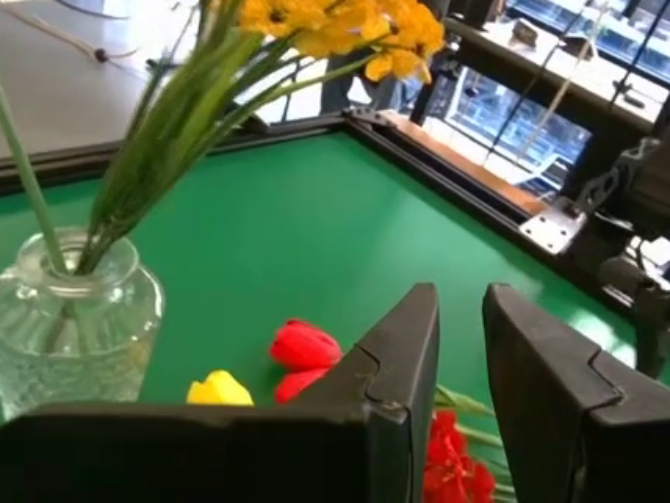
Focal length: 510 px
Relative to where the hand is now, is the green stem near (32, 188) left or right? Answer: left
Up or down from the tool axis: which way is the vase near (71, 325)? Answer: down
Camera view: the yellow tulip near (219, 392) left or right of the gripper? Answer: left
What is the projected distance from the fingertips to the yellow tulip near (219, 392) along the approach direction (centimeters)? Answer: roughly 13.4cm
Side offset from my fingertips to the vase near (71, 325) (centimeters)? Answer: left by 15.2cm
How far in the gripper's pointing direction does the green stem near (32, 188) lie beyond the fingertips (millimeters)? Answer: roughly 103mm
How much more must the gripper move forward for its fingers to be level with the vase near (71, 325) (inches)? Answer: roughly 3.5in
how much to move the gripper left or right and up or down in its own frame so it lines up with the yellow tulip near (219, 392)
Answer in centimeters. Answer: left by 11.2cm and down by 12.6cm
